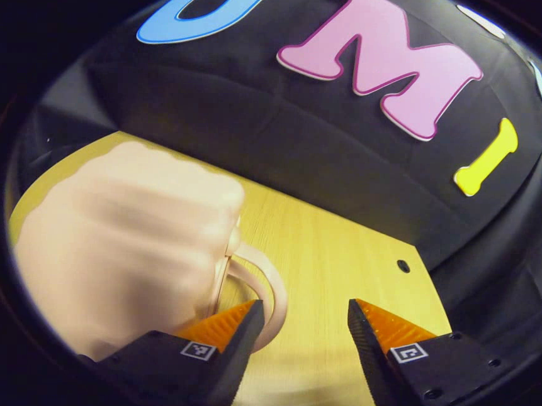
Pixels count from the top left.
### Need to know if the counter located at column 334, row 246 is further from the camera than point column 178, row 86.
Yep

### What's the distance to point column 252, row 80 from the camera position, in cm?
The depth of point column 252, row 80 is 33.1cm.

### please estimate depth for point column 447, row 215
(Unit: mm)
Measured from the camera, point column 447, row 215 is 450mm away.

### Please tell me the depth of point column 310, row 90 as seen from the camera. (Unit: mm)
The z-distance from the camera to point column 310, row 90 is 329mm.

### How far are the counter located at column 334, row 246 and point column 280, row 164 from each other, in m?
The distance from the counter located at column 334, row 246 to point column 280, row 164 is 0.269m.

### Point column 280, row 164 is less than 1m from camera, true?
Yep

